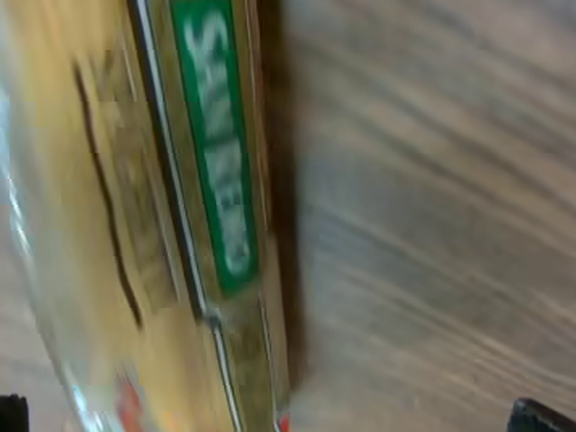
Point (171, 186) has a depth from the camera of 111 mm.
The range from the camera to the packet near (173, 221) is 114 mm.
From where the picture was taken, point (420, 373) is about 184 mm away.
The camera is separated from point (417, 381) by 186 mm.
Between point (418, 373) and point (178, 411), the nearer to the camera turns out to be point (178, 411).
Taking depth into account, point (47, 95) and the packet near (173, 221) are 37 mm apart.
